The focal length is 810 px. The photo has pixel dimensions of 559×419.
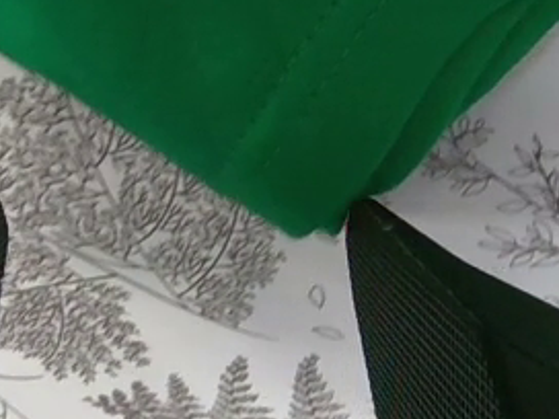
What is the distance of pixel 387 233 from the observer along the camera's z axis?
0.128 meters

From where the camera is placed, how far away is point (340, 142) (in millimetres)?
133

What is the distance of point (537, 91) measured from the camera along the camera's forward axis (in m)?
0.135

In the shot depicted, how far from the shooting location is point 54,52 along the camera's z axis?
13.2 centimetres

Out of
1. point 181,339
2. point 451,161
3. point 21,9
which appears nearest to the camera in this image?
point 21,9

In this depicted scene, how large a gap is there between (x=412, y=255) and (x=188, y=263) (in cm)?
7.3

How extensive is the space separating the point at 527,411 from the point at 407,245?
4.6 cm

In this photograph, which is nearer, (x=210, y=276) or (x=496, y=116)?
(x=496, y=116)

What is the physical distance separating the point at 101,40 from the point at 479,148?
0.068 meters

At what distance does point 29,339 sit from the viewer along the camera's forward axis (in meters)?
0.210

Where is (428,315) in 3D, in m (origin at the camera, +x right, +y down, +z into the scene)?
(0.018, 0.013, 0.105)

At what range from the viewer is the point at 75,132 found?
156 millimetres

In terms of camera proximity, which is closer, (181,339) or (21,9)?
(21,9)

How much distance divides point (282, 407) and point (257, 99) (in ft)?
0.346

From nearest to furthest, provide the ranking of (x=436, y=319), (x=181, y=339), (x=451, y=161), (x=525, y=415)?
(x=525, y=415) → (x=436, y=319) → (x=451, y=161) → (x=181, y=339)

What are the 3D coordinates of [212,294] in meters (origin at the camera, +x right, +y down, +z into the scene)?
(-0.015, 0.019, 0.185)

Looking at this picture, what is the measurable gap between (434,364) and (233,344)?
9.8cm

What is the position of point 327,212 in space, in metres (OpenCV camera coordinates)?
(0.008, 0.000, 0.145)

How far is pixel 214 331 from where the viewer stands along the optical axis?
0.638 ft

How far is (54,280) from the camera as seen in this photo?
0.190 meters

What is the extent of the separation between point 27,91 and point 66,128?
1.1 cm

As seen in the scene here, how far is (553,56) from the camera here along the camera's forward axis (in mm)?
130

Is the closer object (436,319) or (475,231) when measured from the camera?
(436,319)
